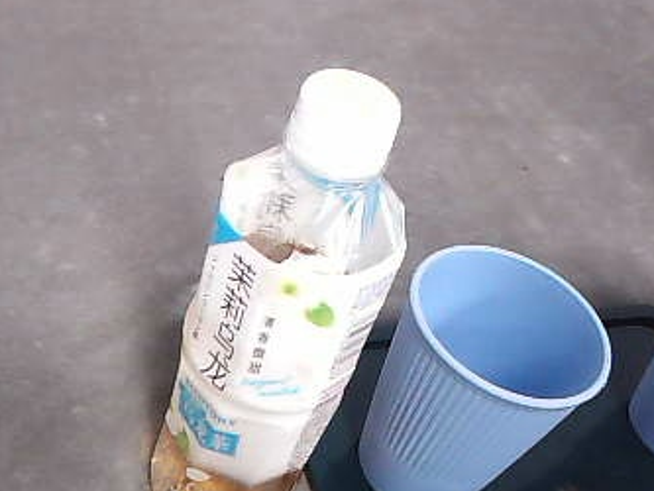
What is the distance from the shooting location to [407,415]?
36.2 cm

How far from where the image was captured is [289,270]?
26.3 cm

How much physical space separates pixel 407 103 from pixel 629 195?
0.17 meters

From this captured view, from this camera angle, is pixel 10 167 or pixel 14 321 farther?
pixel 10 167

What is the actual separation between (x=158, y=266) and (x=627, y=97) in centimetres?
44.0

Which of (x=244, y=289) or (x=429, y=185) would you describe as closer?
(x=244, y=289)

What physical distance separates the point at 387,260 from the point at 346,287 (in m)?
0.02

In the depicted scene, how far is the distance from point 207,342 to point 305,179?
7.4 centimetres

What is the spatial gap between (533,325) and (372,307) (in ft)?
0.43

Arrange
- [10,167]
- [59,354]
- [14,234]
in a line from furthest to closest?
[10,167] > [14,234] > [59,354]

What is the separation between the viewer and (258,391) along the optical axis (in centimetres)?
29.7

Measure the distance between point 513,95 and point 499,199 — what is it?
129 mm

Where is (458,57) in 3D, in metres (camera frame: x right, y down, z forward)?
(0.100, -0.144, 0.713)

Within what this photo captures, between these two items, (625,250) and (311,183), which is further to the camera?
(625,250)

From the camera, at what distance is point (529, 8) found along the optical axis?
801 mm

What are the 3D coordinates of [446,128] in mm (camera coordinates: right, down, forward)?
(83, -81, 642)

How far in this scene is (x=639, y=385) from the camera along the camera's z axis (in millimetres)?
483

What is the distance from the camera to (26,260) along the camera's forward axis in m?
0.45

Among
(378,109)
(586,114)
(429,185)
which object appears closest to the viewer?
(378,109)

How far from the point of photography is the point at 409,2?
0.75 m

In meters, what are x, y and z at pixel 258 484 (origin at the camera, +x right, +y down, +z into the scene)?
(-0.026, 0.093, 0.339)

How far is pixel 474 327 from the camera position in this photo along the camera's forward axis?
404 mm

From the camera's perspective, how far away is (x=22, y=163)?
497mm
